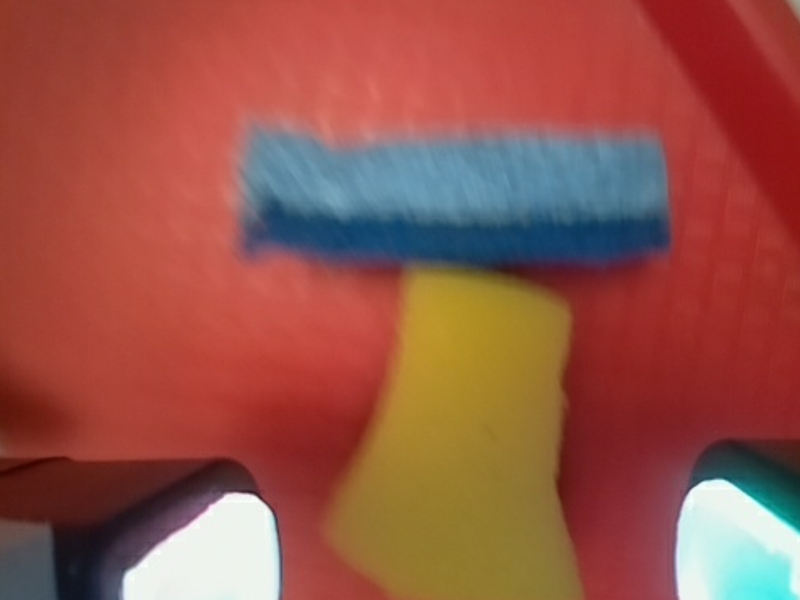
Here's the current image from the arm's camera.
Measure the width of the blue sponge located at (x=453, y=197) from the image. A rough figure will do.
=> 2 cm
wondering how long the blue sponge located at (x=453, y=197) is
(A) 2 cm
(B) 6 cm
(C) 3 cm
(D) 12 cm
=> B
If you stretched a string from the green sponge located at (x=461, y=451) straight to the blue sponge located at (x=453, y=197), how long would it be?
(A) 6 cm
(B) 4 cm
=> B
